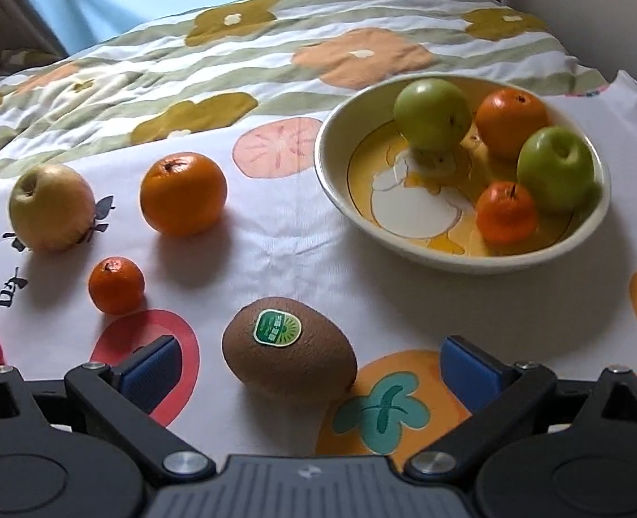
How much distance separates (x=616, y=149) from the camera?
0.284 m

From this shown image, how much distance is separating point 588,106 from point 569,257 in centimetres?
20.1

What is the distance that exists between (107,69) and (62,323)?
977 millimetres

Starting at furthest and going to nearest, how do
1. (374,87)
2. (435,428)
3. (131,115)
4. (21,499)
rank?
(131,115) > (374,87) > (435,428) > (21,499)

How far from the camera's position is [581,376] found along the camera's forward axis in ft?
0.602

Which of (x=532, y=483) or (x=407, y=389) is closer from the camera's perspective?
(x=532, y=483)

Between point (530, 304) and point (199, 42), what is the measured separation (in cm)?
105.5

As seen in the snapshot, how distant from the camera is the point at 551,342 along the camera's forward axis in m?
0.199

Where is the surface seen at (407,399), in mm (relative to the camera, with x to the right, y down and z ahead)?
(43, 68, 194)

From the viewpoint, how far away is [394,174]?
285 millimetres

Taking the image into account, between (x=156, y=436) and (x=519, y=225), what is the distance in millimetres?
213

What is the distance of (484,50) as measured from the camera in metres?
0.761

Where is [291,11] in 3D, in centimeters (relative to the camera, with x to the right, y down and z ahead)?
(-6.8, -65.7, 98.4)

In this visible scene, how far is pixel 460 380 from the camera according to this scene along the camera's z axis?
11.6cm

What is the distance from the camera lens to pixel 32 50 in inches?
48.66

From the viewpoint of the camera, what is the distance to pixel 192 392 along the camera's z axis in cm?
20.9

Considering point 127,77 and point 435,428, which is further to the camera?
point 127,77

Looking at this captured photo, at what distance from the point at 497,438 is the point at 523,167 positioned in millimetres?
209

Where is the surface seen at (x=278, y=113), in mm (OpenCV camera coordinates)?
(-67, -244, 680)

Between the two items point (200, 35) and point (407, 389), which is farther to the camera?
point (200, 35)

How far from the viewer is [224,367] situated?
21.6cm

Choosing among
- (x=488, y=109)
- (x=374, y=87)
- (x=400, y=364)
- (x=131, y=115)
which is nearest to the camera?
(x=400, y=364)

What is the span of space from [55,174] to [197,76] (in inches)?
26.16
